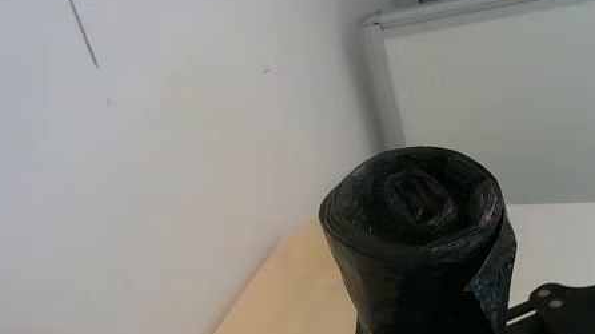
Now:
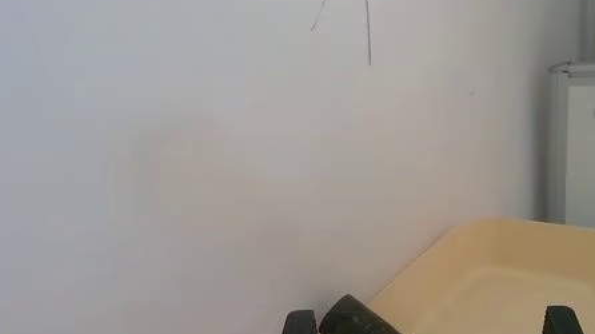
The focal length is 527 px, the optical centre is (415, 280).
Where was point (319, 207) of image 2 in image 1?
[68, 276]
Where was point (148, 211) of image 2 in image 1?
out of view
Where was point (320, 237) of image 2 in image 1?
[85, 313]
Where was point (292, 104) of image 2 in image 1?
out of view
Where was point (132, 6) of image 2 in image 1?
out of view
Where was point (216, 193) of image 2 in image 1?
out of view
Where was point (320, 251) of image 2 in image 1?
[92, 332]
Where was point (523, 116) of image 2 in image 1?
[341, 83]
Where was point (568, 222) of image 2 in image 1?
hidden
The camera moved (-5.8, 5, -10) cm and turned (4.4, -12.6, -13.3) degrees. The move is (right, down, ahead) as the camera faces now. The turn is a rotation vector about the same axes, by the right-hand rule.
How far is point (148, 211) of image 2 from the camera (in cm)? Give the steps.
Same point in image 1: out of view, so can't triangulate
Depth ≈ 34.6 cm
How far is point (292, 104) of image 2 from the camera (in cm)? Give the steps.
Same point in image 1: out of view, so can't triangulate
Depth ≈ 43.0 cm
